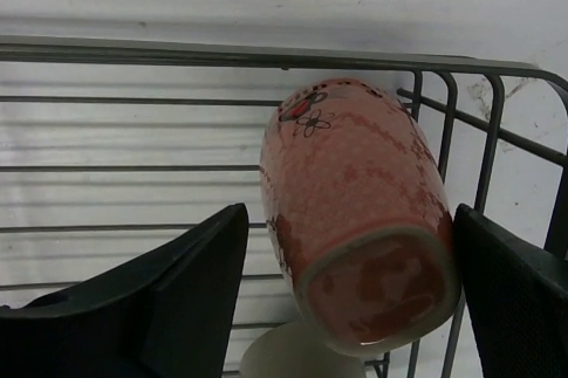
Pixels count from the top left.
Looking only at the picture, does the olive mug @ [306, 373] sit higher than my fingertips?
No.
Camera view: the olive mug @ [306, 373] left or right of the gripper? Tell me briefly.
For alignment with the olive mug @ [306, 373], the direction of travel is left.
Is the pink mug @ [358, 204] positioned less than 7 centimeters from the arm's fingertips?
yes
